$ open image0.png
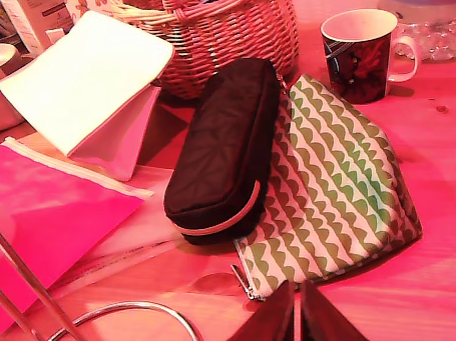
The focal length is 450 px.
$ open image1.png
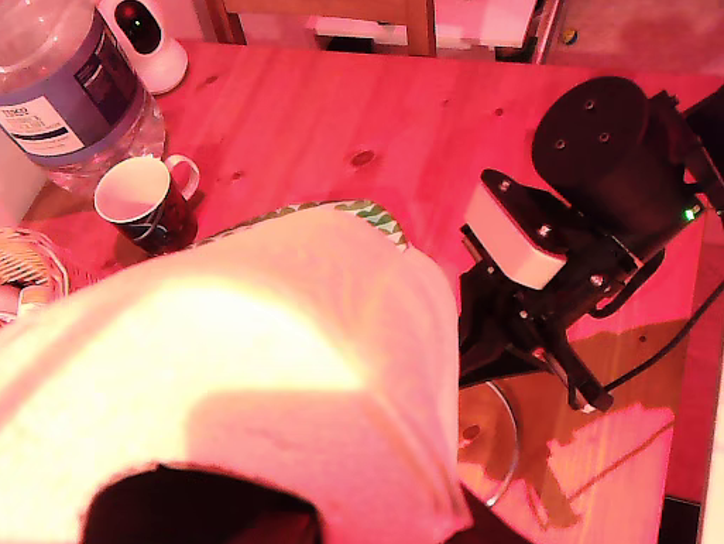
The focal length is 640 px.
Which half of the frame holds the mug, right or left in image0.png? right
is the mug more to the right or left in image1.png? left
